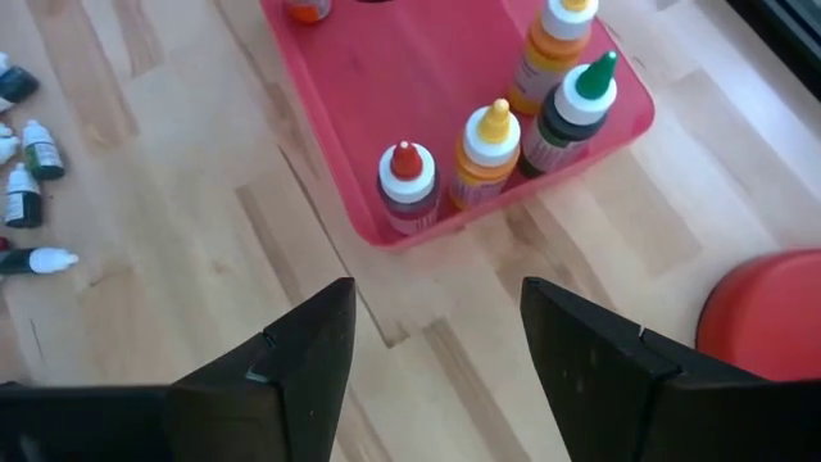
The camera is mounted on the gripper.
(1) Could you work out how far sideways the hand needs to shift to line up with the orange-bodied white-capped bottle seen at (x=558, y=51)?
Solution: 7.4cm right
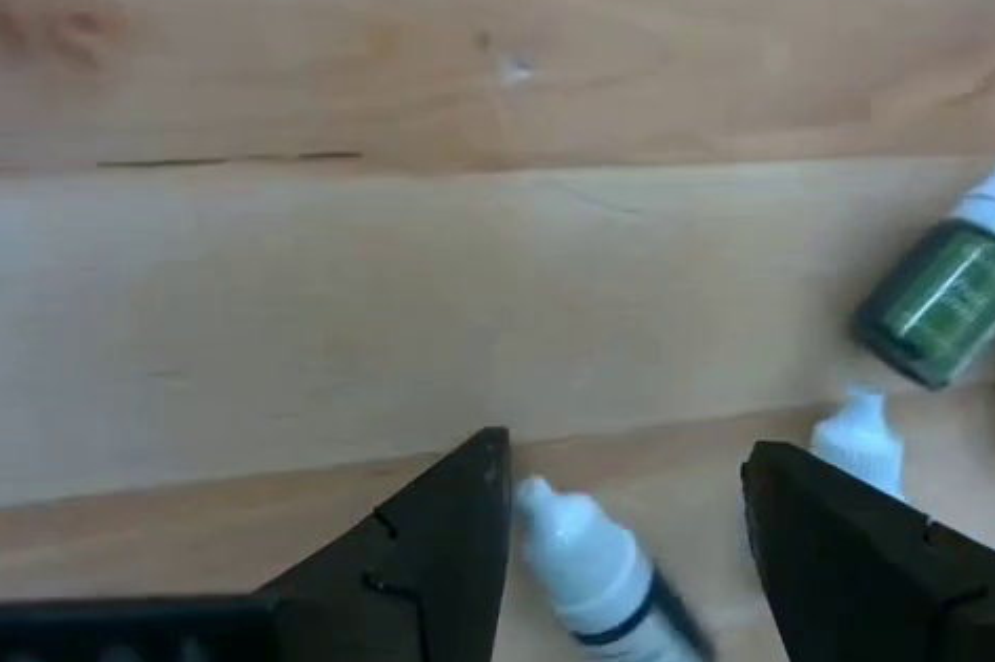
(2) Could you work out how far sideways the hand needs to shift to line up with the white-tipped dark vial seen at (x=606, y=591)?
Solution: 0.5cm left
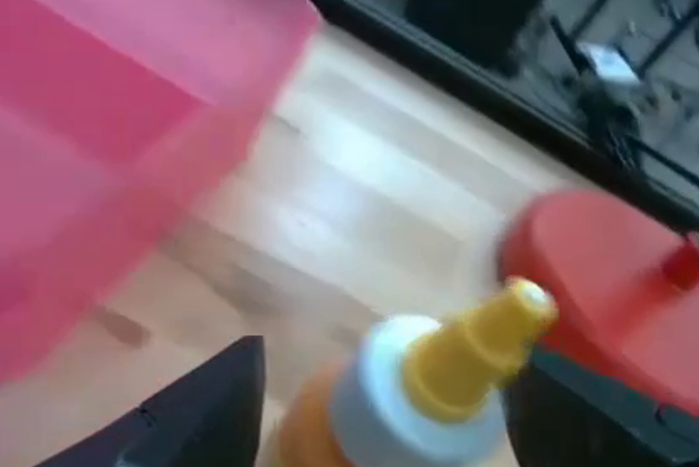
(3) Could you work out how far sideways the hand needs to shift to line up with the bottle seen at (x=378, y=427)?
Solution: 0.5cm left
